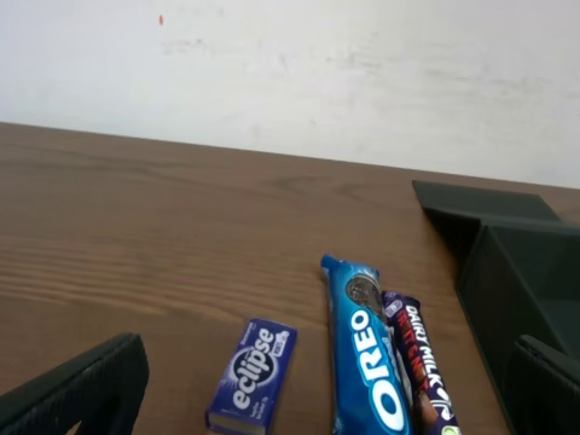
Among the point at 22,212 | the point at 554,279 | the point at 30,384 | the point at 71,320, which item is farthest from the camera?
the point at 22,212

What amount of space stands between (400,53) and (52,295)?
50.9cm

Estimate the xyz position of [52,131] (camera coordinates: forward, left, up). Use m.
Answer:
(0.625, 0.359, 0.132)

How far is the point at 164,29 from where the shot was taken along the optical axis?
0.563 m

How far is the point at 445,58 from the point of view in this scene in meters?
0.547

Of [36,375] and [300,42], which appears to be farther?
[300,42]

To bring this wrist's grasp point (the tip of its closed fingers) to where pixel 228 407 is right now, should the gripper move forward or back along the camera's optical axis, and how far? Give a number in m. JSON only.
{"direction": "forward", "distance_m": 0.143}

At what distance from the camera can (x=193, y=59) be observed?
57.9 cm

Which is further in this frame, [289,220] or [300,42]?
[300,42]

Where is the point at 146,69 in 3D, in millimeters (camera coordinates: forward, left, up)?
(591, 208, 217)

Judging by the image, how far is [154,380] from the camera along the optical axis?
0.910 ft

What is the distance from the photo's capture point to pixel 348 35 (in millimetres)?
545

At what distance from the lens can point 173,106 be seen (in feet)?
2.017

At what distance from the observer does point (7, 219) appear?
423 millimetres

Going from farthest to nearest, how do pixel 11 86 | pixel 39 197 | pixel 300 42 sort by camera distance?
pixel 11 86 → pixel 300 42 → pixel 39 197

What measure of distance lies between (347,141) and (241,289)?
1.141ft

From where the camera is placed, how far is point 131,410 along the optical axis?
0.095 m

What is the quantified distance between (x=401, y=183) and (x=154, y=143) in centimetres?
38.1

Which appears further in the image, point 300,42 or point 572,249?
point 300,42

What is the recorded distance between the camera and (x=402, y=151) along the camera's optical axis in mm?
620

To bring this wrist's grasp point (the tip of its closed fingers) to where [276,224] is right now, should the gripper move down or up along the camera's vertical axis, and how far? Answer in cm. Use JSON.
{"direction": "up", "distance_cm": 2.6}

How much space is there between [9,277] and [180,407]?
20.4cm

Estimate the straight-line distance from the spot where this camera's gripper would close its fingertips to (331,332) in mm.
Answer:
236

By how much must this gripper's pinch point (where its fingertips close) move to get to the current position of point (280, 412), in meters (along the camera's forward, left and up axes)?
(0.166, 0.013, -0.096)

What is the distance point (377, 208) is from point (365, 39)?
244 millimetres

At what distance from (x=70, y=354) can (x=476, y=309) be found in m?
0.321

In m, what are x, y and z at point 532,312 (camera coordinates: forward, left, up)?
(0.251, -0.164, -0.064)
